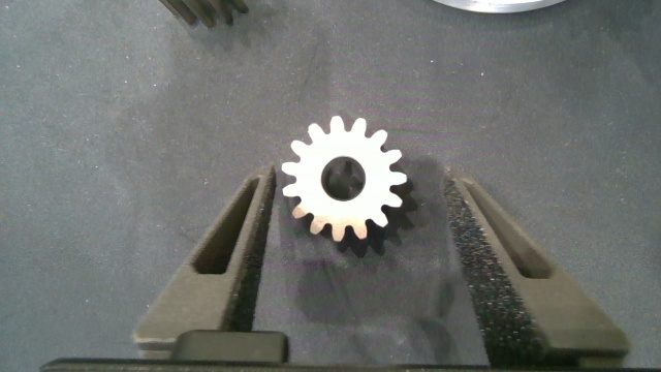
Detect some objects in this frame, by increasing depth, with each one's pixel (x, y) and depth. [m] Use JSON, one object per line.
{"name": "dark ridged part", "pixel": [510, 336], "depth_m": 0.075}
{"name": "silver metal gear", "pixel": [353, 144], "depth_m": 0.113}

